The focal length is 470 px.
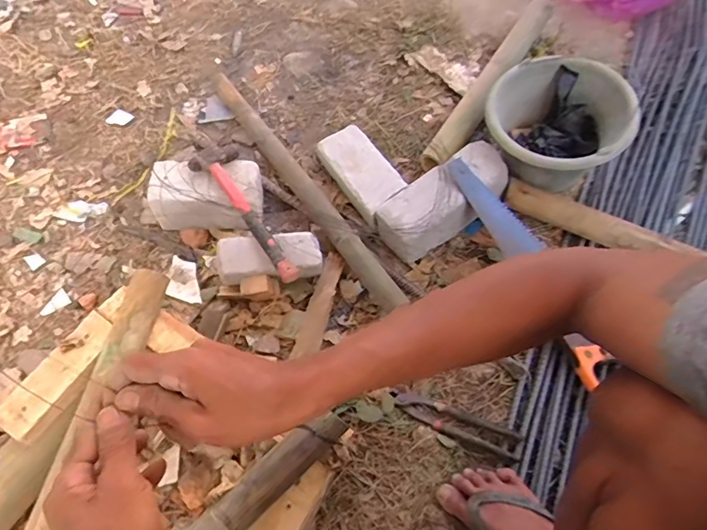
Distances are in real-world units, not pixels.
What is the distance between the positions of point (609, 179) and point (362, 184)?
0.538 meters

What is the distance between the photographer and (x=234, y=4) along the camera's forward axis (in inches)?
50.30

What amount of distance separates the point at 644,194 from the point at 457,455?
68.3cm

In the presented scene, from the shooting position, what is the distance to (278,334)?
0.857 metres

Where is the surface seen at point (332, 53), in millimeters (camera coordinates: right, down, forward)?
(-54, -533, 1185)

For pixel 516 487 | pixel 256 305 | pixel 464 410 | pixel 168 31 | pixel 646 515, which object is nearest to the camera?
pixel 646 515

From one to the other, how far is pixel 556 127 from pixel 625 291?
2.350ft

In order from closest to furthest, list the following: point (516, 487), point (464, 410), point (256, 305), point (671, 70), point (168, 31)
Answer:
1. point (516, 487)
2. point (464, 410)
3. point (256, 305)
4. point (671, 70)
5. point (168, 31)

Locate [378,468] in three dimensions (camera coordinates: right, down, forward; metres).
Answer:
(0.040, 0.327, 0.752)

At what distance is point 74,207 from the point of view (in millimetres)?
962

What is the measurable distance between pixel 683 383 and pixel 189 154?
996 millimetres

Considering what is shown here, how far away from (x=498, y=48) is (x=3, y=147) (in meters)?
1.176

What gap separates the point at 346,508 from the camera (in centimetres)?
72.2

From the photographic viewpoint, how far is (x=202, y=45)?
46.89 inches

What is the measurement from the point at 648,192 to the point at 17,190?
133.7 centimetres

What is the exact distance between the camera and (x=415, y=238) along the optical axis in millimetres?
861

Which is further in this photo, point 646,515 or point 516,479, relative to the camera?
point 516,479

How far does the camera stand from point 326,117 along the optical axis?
3.623 feet

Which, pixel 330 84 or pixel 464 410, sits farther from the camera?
pixel 330 84

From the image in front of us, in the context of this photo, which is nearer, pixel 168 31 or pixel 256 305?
pixel 256 305

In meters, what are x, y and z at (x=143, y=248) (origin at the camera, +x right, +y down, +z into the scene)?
(-0.418, -0.032, 0.927)

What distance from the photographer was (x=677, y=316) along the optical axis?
29.3cm

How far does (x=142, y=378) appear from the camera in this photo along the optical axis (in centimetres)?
34.4
